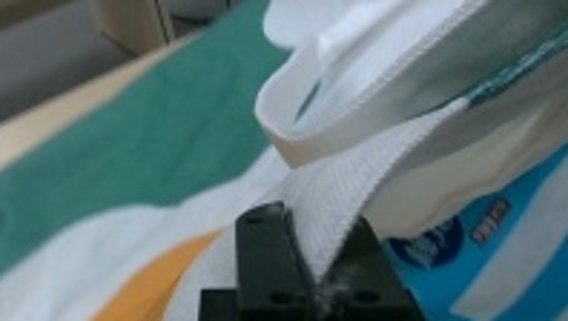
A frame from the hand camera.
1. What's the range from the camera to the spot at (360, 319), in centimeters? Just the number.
7.9
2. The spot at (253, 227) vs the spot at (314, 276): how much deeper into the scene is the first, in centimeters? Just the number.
2.2
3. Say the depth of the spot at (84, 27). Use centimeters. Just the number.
255.5
